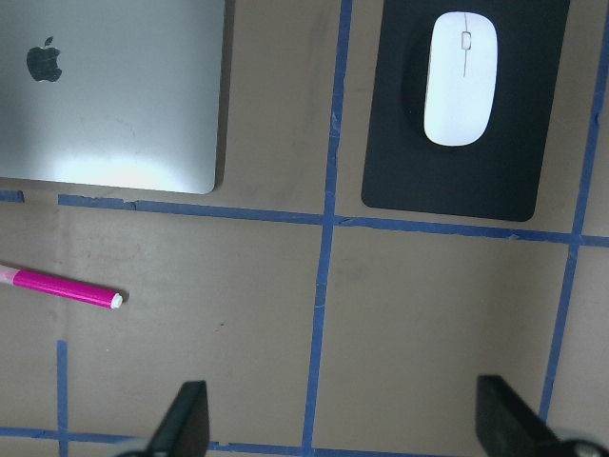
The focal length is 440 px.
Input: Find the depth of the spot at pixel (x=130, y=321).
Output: 16.8 in
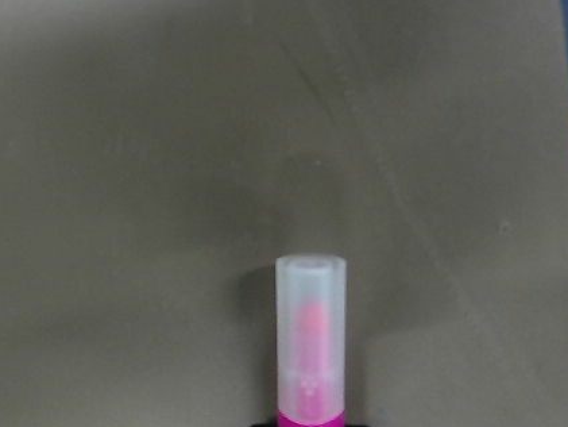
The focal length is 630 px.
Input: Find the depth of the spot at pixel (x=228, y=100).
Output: 5.9 in
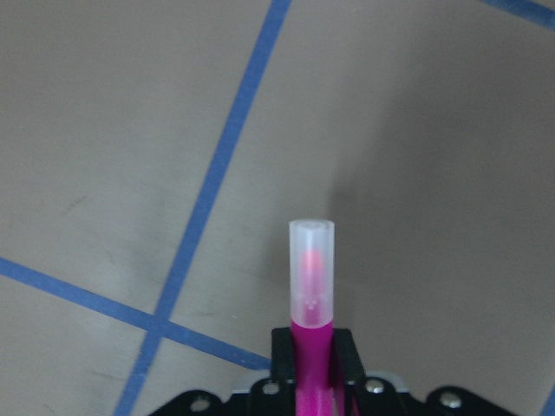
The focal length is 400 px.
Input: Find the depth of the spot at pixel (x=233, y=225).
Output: 9.2 in
